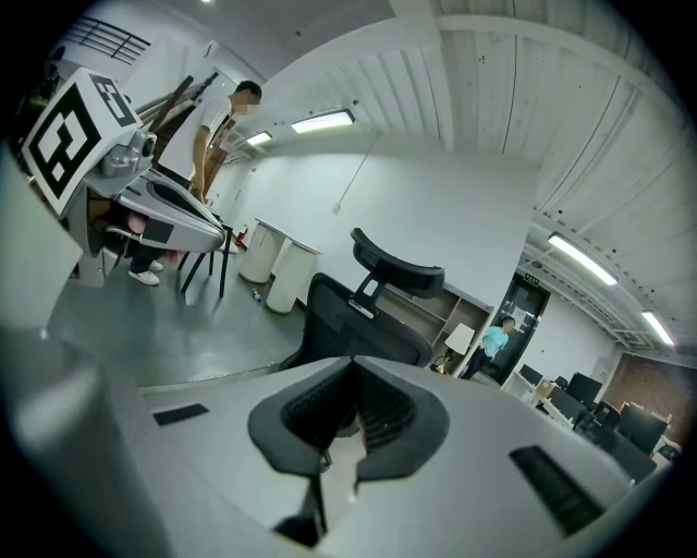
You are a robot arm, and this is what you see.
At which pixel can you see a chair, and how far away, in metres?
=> (365, 317), 0.50 m
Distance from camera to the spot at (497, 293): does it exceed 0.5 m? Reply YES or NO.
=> YES.
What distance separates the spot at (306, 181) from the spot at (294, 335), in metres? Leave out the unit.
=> 2.24
